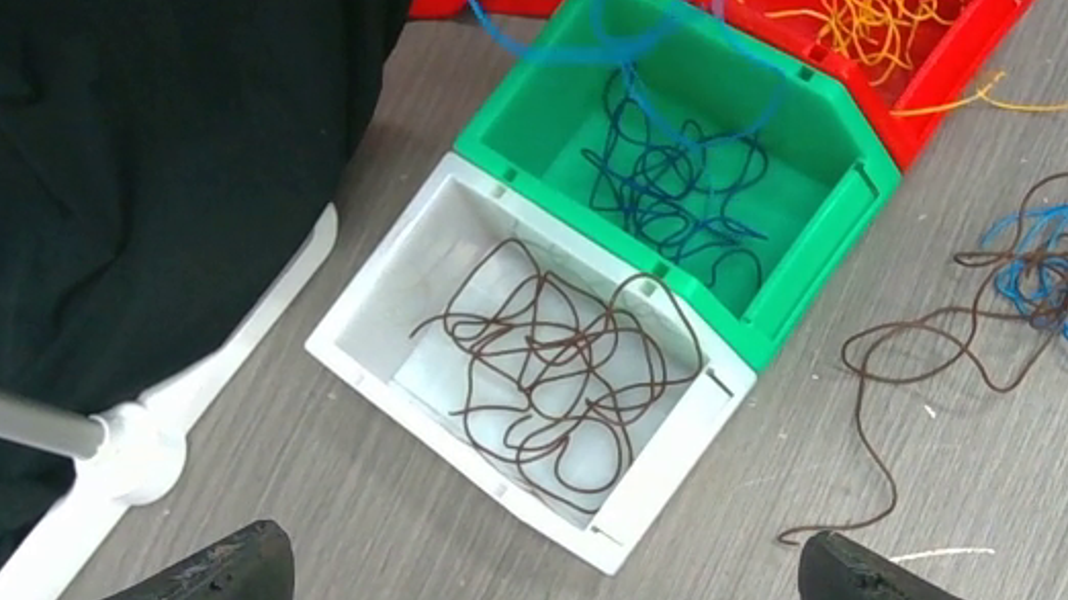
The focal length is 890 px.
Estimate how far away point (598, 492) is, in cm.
45.7
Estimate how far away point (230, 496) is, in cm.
51.0
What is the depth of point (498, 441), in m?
0.475
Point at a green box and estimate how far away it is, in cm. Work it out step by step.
Pixel: (710, 70)
Opposite edges: (539, 38), (841, 259)
Apparent size = √((841 − 539)² + (259 − 38)²) = 374 px
True size ≈ 18.2 cm
Distance from the camera = focal length × true size ÷ apparent size = 890 × 18.2 ÷ 374 = 43.3 cm
